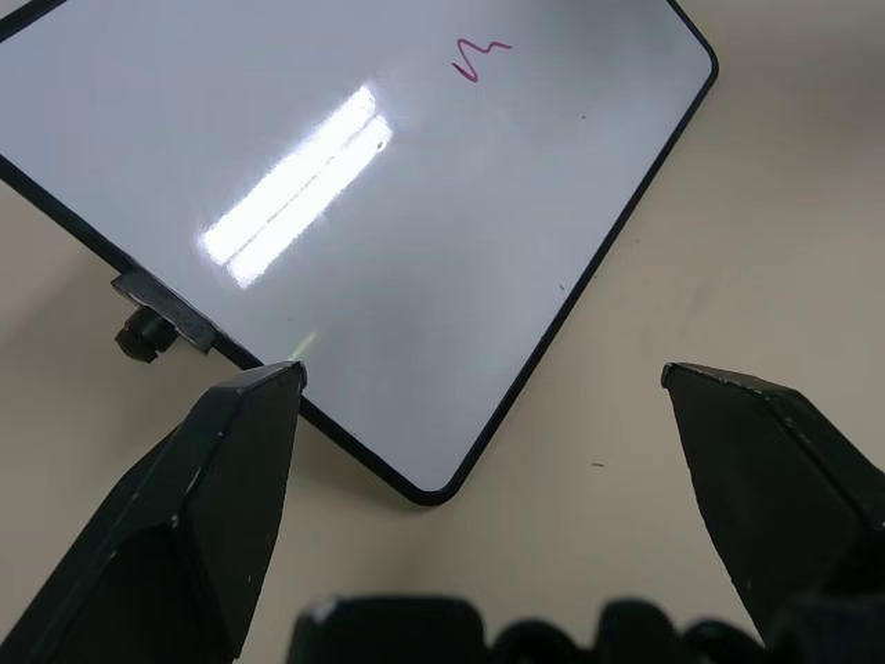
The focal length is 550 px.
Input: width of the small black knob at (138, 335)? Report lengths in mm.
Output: 13
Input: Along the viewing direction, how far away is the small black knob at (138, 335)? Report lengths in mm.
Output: 132
